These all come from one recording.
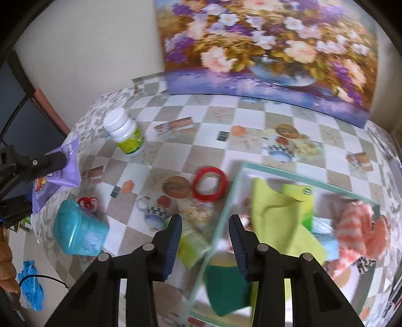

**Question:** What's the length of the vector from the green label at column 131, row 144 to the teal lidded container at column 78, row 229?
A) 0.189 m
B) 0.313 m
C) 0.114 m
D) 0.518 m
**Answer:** A) 0.189 m

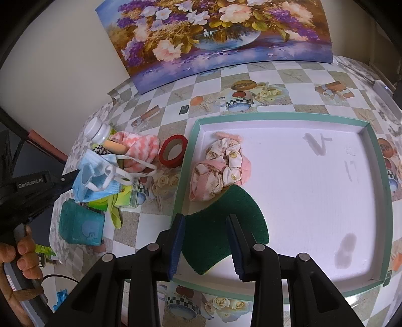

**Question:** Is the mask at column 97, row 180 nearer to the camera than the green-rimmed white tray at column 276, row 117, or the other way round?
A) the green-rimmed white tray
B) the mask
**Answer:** B) the mask

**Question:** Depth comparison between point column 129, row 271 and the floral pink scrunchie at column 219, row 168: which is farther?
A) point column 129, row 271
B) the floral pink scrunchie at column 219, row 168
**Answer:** B) the floral pink scrunchie at column 219, row 168

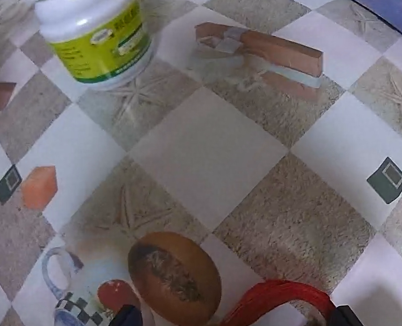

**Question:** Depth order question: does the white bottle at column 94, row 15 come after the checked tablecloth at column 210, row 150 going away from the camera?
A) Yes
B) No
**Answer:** B) No

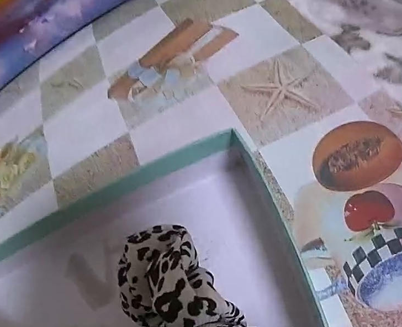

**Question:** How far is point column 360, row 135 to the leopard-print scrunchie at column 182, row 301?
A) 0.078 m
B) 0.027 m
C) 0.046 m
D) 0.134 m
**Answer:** D) 0.134 m

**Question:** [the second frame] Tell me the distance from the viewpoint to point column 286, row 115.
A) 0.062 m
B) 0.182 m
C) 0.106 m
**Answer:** B) 0.182 m

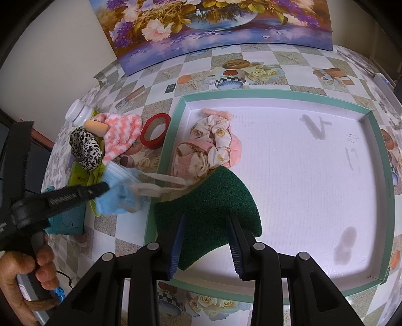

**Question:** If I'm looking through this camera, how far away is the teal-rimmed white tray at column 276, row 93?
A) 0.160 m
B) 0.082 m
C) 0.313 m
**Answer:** A) 0.160 m

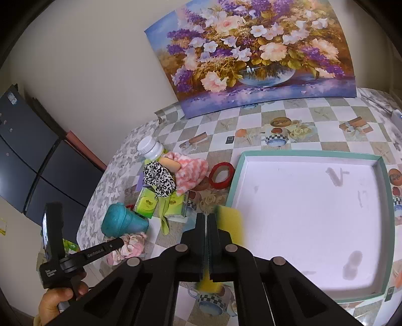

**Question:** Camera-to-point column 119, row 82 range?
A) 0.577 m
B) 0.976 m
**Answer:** A) 0.577 m

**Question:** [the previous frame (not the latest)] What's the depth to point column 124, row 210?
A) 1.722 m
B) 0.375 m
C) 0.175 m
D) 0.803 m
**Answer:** C) 0.175 m

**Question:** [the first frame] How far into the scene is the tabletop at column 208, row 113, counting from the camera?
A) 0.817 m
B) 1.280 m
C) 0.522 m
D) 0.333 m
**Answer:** D) 0.333 m

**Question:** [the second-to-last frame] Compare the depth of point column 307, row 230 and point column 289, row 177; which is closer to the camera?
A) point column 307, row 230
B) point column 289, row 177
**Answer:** A) point column 307, row 230

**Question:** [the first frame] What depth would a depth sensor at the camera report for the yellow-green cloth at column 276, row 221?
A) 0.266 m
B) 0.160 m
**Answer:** B) 0.160 m

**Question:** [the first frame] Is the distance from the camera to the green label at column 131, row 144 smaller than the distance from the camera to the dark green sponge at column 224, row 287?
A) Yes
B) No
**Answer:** B) No

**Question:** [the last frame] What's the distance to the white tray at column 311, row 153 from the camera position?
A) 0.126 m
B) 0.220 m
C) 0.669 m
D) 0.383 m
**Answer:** B) 0.220 m

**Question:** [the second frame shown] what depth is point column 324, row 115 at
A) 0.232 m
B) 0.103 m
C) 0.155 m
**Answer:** C) 0.155 m

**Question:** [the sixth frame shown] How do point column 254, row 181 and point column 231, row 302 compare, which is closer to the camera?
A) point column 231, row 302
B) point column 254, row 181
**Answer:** A) point column 231, row 302

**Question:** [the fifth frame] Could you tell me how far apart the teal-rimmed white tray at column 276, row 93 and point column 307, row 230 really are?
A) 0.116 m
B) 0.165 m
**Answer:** B) 0.165 m

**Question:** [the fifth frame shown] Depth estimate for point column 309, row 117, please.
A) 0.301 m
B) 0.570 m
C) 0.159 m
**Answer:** C) 0.159 m

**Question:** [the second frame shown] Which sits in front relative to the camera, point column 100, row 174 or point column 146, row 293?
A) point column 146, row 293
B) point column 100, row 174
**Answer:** A) point column 146, row 293

